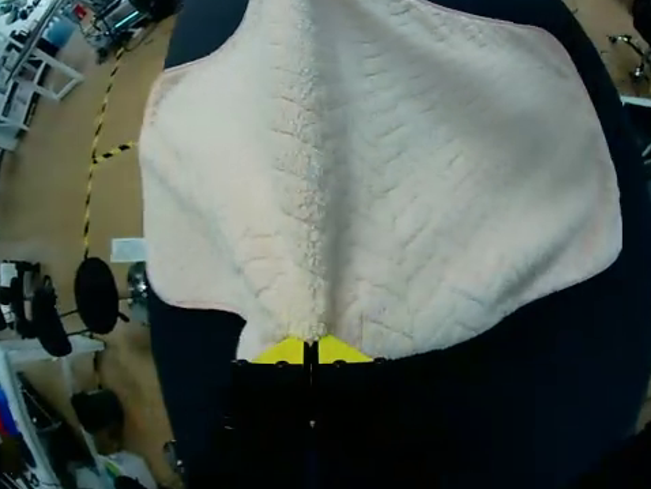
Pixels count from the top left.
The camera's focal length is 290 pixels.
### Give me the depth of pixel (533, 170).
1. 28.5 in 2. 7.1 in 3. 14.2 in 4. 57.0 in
2

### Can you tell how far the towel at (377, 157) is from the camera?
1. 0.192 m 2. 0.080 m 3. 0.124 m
1

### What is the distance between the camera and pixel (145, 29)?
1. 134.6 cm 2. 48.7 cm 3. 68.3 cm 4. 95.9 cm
1

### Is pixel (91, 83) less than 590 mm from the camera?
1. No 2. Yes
1

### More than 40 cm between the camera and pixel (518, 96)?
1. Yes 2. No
2

